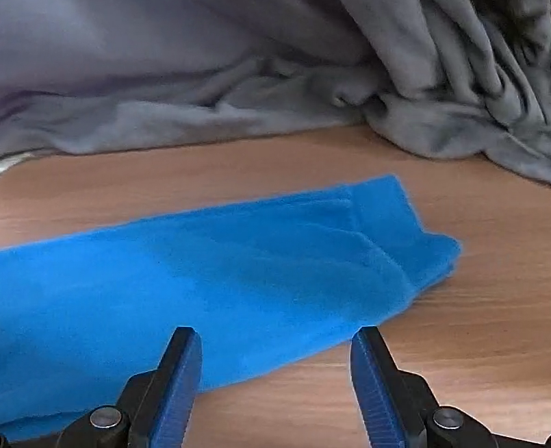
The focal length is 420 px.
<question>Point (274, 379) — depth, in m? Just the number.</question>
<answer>0.213</answer>
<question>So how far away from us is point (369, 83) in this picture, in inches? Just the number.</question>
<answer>13.2</answer>
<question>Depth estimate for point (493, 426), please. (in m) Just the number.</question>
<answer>0.174</answer>
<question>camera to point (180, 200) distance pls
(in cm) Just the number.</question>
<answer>32.9</answer>
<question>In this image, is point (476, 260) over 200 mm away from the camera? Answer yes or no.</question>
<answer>Yes</answer>
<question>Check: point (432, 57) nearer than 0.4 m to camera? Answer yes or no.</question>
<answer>Yes</answer>
